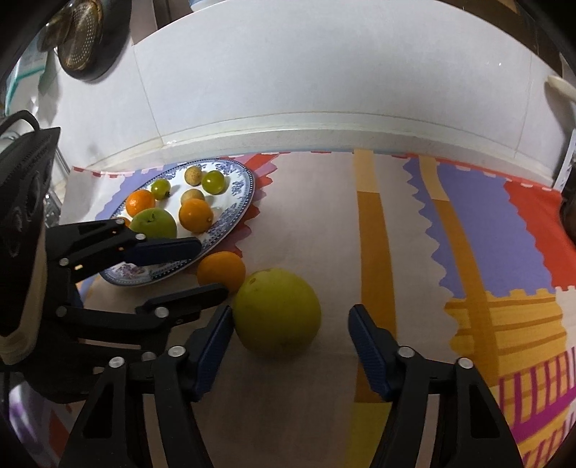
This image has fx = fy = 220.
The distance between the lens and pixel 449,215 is 184 mm.
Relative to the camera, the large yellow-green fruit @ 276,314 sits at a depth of 99 mm.
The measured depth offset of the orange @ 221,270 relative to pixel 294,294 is 38 mm.
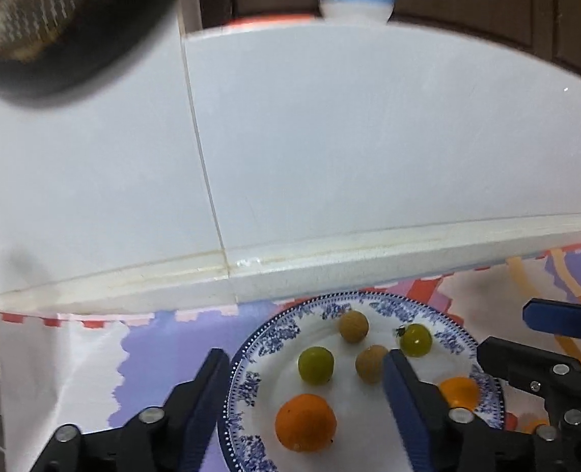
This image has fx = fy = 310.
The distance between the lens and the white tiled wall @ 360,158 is 244 mm.
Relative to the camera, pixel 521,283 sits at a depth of 281 mm.
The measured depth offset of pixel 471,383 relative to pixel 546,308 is 56 mm.
